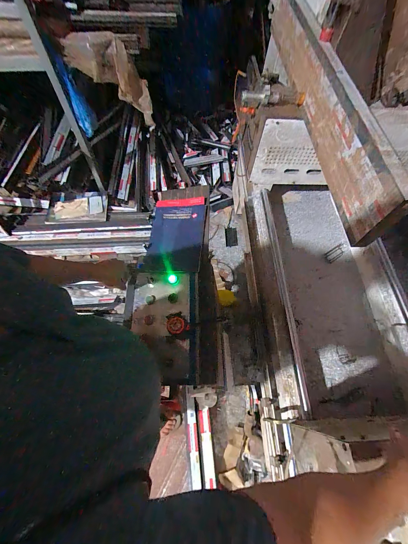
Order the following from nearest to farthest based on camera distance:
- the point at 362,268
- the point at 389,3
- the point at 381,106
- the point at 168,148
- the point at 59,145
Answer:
1. the point at 389,3
2. the point at 381,106
3. the point at 362,268
4. the point at 59,145
5. the point at 168,148

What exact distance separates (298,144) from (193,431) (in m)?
1.525

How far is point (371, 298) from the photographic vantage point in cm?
120.8

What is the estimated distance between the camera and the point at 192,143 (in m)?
2.291

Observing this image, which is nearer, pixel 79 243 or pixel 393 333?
pixel 393 333

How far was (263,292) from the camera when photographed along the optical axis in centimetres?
125.8

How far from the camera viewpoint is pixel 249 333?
1.225 meters

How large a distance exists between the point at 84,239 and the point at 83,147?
2.149ft

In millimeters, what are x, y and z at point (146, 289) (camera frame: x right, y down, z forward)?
(-204, 64, 844)

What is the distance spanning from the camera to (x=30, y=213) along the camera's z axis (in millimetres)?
1944

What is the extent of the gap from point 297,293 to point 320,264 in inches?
8.74

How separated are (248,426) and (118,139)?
2398 mm

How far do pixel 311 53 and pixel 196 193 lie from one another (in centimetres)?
70.3

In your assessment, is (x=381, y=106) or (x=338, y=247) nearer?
(x=381, y=106)

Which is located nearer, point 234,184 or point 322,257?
point 322,257

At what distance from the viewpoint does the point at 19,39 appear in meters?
1.178

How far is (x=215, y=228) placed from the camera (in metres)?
2.016

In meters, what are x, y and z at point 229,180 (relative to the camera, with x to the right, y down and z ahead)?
(0.223, -0.797, 2.061)

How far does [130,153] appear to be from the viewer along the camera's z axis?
2.109 m

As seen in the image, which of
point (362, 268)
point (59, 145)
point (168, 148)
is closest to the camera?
point (362, 268)

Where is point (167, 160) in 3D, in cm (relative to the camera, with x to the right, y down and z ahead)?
(-33.7, -103.9, 222.1)

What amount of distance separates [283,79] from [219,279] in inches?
53.99

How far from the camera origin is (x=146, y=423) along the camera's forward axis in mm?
626
